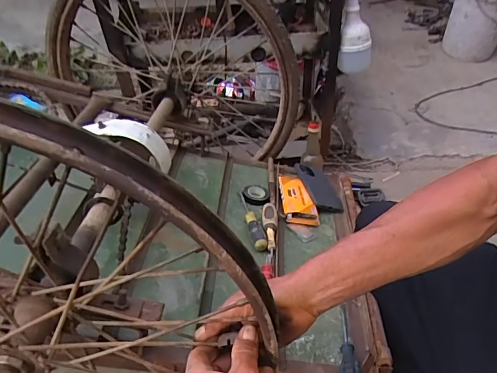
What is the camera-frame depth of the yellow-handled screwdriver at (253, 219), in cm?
82.4
